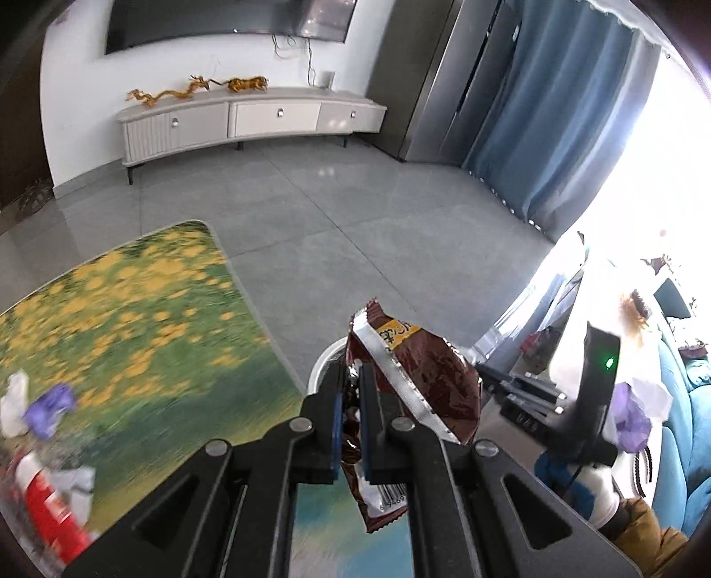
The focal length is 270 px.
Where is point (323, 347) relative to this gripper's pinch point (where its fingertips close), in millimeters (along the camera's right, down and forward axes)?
(-82, 103, 647)

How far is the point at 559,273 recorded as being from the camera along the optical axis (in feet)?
5.16

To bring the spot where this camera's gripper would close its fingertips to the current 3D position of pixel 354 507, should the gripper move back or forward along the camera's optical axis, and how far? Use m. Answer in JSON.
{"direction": "forward", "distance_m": 0.032}

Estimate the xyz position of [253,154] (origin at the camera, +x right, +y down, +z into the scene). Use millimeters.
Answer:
(-615, -911, 1463)

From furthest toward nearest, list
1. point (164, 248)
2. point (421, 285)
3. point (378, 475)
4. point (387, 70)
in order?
point (387, 70), point (421, 285), point (164, 248), point (378, 475)

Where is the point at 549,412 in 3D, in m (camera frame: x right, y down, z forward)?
(0.162, 0.092, 0.166)

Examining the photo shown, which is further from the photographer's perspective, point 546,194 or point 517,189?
point 517,189

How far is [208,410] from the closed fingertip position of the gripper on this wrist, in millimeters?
138

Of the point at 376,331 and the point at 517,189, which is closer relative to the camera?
the point at 376,331

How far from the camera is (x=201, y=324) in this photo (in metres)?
0.23

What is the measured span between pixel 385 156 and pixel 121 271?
2055 millimetres

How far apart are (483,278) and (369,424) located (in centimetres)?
129.5

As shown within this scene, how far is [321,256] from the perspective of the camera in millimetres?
1012

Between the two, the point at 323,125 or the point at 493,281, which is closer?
the point at 493,281

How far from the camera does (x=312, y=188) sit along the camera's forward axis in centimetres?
131.8

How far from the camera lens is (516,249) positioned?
1534mm

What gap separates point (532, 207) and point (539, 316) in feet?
3.99

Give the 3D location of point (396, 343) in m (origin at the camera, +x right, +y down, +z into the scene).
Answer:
(0.023, 0.023, 0.138)

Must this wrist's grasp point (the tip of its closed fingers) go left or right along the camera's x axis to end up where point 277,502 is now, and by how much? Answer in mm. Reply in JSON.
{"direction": "left", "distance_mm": 16}

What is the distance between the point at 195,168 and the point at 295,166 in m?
0.60

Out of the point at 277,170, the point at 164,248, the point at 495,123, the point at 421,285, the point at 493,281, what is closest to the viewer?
the point at 164,248

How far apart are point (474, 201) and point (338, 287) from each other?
58.53 inches

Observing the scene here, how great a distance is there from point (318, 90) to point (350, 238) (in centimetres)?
131.6

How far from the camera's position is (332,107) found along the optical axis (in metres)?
1.50

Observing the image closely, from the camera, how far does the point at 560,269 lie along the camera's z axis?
162.5 cm

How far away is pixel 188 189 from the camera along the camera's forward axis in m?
1.11

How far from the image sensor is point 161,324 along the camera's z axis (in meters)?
0.22
